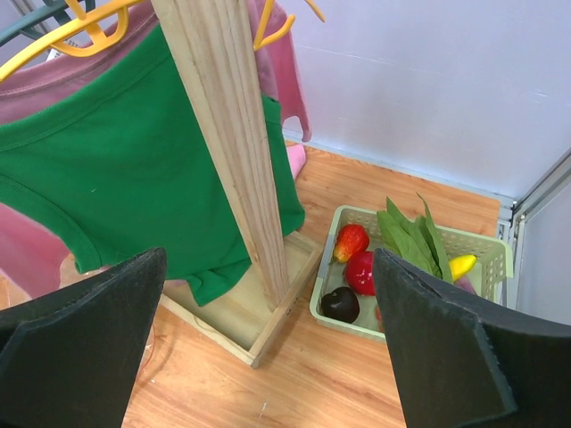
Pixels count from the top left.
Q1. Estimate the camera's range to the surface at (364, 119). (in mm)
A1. 720 millimetres

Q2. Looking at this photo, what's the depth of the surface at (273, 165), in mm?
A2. 486 millimetres

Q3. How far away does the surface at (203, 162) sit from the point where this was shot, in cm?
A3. 38.1 centimetres

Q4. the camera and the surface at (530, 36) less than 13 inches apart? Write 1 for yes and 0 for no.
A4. 0

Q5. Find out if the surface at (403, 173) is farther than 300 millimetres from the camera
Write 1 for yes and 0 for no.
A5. 1

